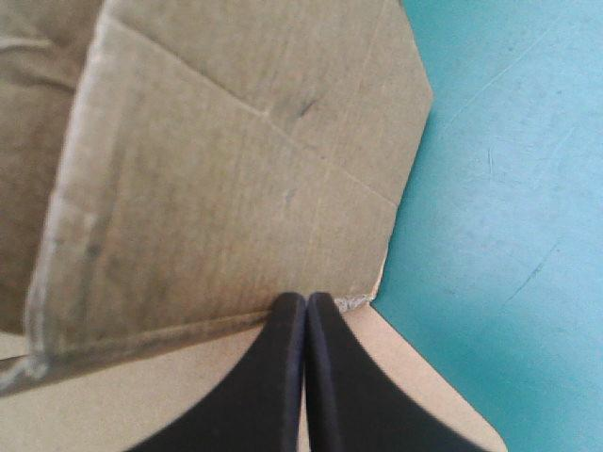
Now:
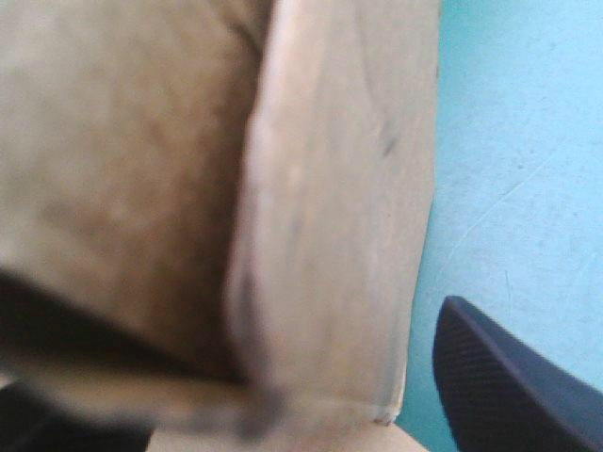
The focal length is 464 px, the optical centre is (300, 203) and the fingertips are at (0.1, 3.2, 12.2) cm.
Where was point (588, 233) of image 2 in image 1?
[569, 110]
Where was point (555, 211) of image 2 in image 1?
[540, 90]
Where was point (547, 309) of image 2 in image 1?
[522, 181]
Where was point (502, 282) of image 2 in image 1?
[484, 159]
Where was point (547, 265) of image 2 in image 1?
[527, 141]
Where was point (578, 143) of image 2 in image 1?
[570, 21]
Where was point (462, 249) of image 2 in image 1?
[450, 130]
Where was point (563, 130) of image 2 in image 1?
[556, 9]
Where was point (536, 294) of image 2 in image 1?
[514, 169]
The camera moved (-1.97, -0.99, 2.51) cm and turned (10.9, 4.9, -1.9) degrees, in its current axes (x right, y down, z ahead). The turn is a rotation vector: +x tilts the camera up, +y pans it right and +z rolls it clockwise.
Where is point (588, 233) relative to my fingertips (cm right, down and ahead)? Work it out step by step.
Match in image 1: (569, 110)
Lens distortion: small
Corrected for the turn = (569, 110) rotated by (-10.9, -4.9, 1.9) degrees = (516, 209)
Parallax in x = 516 - 588 = -72 px
Pixels from centre = 516 - 300 = 216 px
Depth = (focal length * move right - pixels from centre * move ahead) / parallax = (464 * (-1.97) - 216 * 2.51) / (-72) = (-914.08 - 542.16) / (-72) = -1456.24 / (-72) = 20.2 cm
Right of the camera ≈ 12.3 cm
Down from the camera ≈ 1.3 cm
From the fingertips = (right, down, depth) - fingertips = (12.3, 1.3, 20.2) - (0.1, 3.2, 12.2) = (12.2, -1.9, 8.0) cm
Is that point where the fingertips would close? no
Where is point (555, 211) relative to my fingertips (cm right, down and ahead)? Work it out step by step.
Match in image 1: (540, 90)
Lens distortion: small
Corrected for the turn = (540, 90) rotated by (-10.9, -4.9, 1.9) degrees = (488, 190)
Parallax in x = 488 - 555 = -67 px
Pixels from centre = 488 - 300 = 188 px
Depth = (focal length * move right - pixels from centre * move ahead) / parallax = (464 * (-1.97) - 188 * 2.51) / (-67) = (-914.08 - 471.88) / (-67) = -1385.96 / (-67) = 20.7 cm
Right of the camera ≈ 11.2 cm
Down from the camera ≈ 0.3 cm
From the fingertips = (right, down, depth) - fingertips = (11.2, 0.3, 20.7) - (0.1, 3.2, 12.2) = (11.1, -2.9, 8.5) cm
Is that point where the fingertips would close? no
